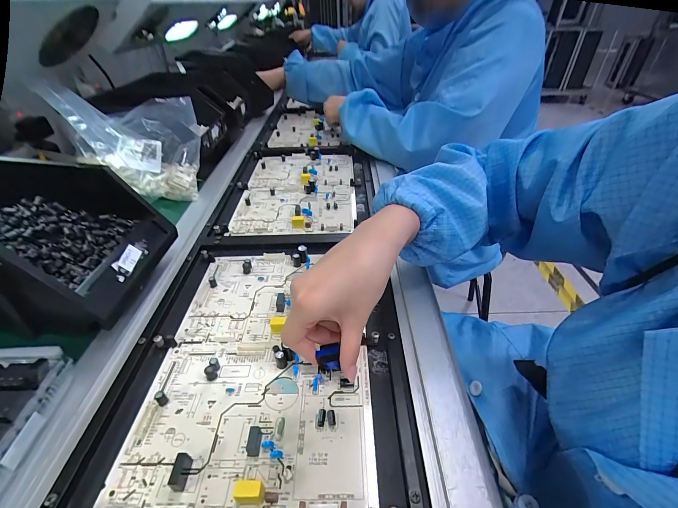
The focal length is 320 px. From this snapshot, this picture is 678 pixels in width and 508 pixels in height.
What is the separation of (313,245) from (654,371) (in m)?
0.347

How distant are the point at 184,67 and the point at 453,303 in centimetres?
120.7

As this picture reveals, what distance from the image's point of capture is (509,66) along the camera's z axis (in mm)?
549

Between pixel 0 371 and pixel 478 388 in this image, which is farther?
pixel 478 388

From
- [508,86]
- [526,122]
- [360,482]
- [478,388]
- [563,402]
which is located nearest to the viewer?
[360,482]

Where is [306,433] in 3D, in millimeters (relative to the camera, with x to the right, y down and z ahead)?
(-27, 147, 261)

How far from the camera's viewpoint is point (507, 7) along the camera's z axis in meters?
0.545

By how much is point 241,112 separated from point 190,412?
27.24 inches

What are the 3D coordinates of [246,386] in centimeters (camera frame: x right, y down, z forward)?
(-8.5, 12.2, 29.3)

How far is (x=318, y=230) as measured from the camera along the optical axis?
0.481 metres

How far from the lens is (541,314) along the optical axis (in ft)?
4.154

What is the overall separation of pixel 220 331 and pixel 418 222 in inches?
9.25

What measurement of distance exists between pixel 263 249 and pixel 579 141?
1.184 feet

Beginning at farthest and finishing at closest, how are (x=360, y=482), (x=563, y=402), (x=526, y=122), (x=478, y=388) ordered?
1. (x=526, y=122)
2. (x=478, y=388)
3. (x=563, y=402)
4. (x=360, y=482)

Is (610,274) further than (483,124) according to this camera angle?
No

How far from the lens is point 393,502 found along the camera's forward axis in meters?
0.221

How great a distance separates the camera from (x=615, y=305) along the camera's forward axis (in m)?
0.254

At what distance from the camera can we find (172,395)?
0.288 metres

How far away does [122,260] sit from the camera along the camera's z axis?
0.338 m

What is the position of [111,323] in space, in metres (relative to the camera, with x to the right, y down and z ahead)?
(-0.218, 0.067, 0.306)

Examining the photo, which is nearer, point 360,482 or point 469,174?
point 360,482

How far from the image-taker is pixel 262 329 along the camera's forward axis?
34.2 cm

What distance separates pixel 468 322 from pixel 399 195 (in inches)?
14.11
